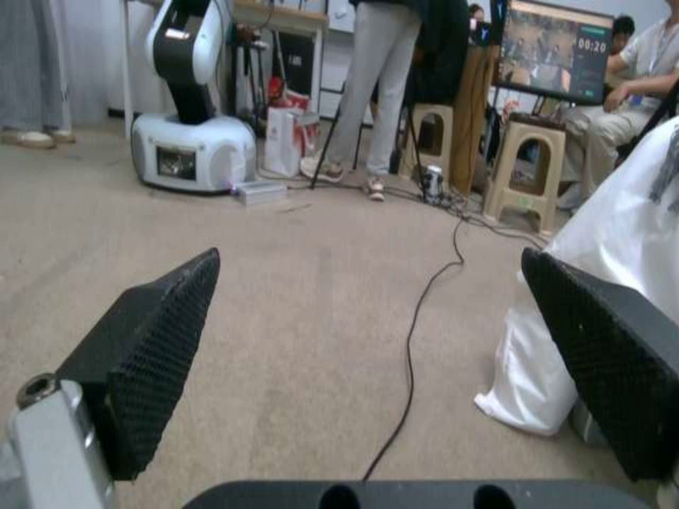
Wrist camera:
How far is the spot at pixel [353, 97] from where the picture was taken (feet)? Leave out the unit.
Answer:
6
Tell me which of the spot at pixel [268, 261] and the spot at pixel [429, 206] is more distant from the lens.
Answer:
spot at pixel [429, 206]
is the spot at pixel [221, 216] behind the spot at pixel [407, 308] depth-wise
Answer:
yes
What's the distance between the spot at pixel [221, 216] and the spot at pixel [407, 308] (feet)? Leave out the unit.
Answer:
3
